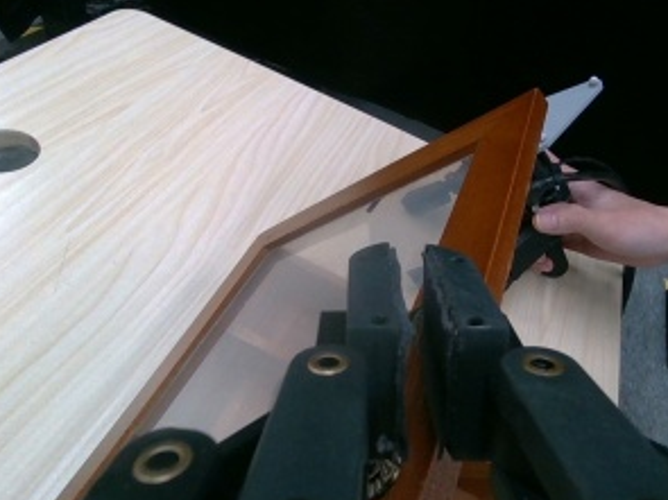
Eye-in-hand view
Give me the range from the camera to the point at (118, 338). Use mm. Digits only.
321
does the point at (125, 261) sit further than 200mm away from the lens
Yes
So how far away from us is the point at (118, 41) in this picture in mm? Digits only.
523
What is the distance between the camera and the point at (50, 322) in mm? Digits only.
318
